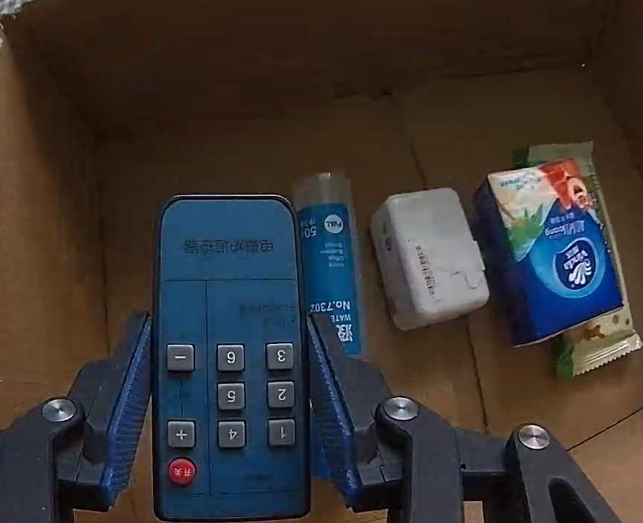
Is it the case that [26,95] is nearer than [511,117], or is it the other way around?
[26,95]

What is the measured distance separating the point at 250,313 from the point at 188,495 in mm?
48

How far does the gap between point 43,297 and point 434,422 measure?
129mm

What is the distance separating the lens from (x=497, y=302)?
0.20 m

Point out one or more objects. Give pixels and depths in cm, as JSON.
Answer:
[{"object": "green snack packet", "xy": [598, 346], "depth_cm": 19.1}, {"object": "blue glue stick", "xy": [332, 257], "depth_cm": 18.1}, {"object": "open cardboard box", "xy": [32, 180], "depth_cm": 13.7}, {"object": "white charger", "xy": [428, 257], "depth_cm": 18.1}, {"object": "blue tissue pack", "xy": [553, 250], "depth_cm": 17.1}, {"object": "blue remote control", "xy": [232, 357], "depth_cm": 10.5}]

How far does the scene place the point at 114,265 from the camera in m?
0.20

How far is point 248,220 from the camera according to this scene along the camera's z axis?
0.374ft

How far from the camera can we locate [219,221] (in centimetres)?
11.2

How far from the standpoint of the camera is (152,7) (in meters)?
0.14

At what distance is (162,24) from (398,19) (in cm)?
10.4

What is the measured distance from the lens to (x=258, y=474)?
3.94 inches

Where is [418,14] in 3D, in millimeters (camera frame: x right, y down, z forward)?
(49, -108, 182)

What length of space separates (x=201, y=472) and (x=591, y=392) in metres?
0.20

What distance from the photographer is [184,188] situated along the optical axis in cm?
21.2

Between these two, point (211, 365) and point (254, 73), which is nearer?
point (211, 365)

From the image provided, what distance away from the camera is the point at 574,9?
194mm

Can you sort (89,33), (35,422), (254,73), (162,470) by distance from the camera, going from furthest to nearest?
(254,73)
(89,33)
(162,470)
(35,422)

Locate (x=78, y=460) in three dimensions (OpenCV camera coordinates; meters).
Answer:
(-0.040, 0.037, 0.066)
